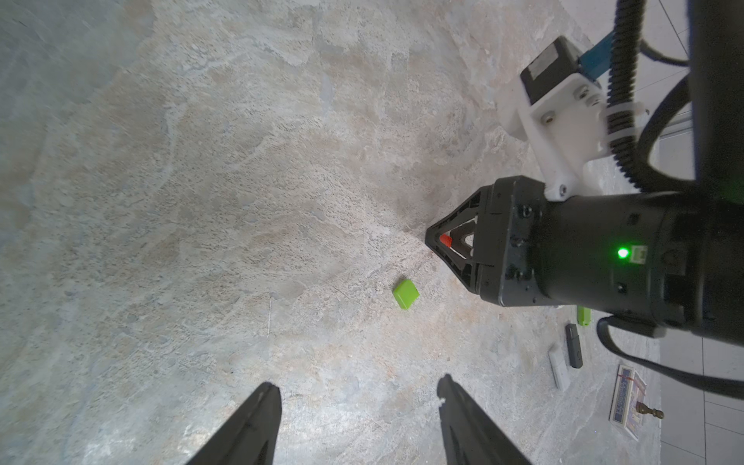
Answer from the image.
Which piece, right or left, would the loose green cap located at x=406, y=294 land in if the picture were sliced top to bottom at a point between the black drive and the loose green cap located at x=406, y=294?
Left
If the loose green cap located at x=406, y=294 and the black drive were both pushed leftward across the camera's view, which of the black drive or the loose green cap located at x=406, y=294 would be in the lead?
The loose green cap
If a lamp at the camera lit two equally pale objects, which would get less light, the black drive or the loose green cap located at x=406, y=294?
The black drive
